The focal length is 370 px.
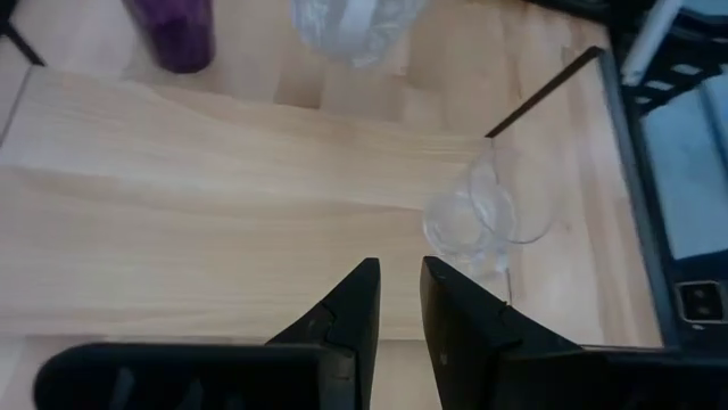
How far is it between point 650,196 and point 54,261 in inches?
24.70

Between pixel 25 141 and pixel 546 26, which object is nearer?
pixel 25 141

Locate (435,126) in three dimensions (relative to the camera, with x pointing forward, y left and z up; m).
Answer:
(0.421, -0.077, 0.094)

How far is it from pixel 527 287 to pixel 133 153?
1.259 ft

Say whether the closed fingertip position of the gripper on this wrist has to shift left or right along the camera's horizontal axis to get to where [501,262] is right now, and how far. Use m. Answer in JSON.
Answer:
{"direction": "right", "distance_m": 0.112}

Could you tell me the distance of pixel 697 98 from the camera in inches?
82.29

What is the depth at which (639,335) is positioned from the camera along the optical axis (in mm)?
405

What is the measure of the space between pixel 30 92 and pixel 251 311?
23.4 centimetres

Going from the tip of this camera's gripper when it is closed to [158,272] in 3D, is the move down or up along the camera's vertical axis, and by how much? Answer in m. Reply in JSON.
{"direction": "down", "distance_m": 0.026}

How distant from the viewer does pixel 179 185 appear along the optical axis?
28.1cm

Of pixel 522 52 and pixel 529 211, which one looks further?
pixel 522 52

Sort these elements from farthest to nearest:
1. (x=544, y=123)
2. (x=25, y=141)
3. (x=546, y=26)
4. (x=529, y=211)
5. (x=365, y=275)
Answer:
(x=546, y=26)
(x=544, y=123)
(x=529, y=211)
(x=25, y=141)
(x=365, y=275)

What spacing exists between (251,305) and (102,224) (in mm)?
119

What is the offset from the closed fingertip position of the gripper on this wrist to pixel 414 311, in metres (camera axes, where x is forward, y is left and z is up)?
(0.190, -0.028, -0.064)

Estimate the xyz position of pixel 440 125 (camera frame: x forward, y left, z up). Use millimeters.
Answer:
(423, -84, 96)

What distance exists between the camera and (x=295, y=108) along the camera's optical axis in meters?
0.330

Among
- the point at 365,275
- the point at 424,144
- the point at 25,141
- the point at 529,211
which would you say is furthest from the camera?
the point at 529,211

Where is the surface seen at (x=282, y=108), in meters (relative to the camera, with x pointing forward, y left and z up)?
(0.326, 0.075, 0.089)

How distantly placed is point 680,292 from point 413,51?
0.419 meters

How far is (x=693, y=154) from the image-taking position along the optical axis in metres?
1.906

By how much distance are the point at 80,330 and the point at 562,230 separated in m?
0.455

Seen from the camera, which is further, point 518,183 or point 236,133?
point 518,183

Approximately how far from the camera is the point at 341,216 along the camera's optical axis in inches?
12.16

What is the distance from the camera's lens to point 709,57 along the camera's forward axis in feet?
2.024

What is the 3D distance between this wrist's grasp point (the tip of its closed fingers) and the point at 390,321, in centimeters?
19.5

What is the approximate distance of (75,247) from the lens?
249 mm

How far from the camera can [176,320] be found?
25.2 centimetres
